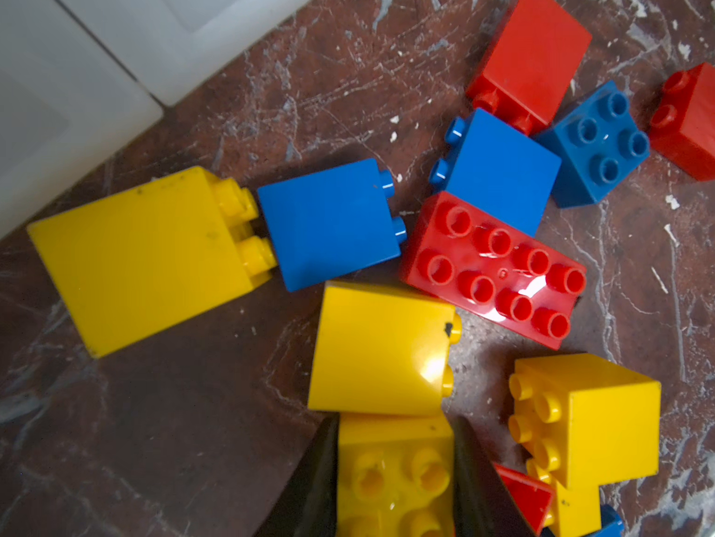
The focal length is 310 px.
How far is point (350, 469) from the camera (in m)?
0.080
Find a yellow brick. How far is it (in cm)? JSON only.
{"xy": [397, 452], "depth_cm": 8.2}
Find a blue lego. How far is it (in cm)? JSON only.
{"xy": [335, 233], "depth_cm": 10.1}
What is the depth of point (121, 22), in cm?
6.4
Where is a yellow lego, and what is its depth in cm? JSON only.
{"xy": [152, 254], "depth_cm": 7.6}
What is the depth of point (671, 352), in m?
0.154
